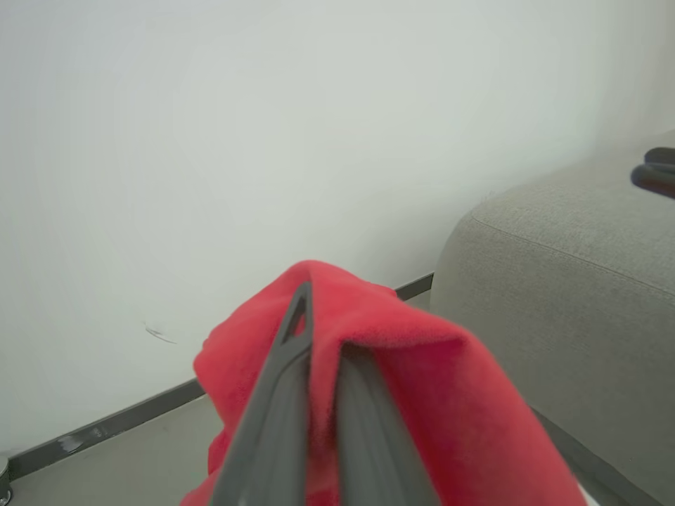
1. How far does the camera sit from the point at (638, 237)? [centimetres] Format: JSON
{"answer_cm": 38.6}
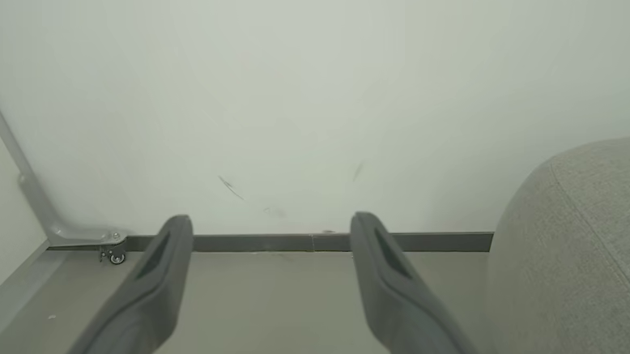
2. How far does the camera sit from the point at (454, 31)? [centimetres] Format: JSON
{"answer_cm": 64.4}
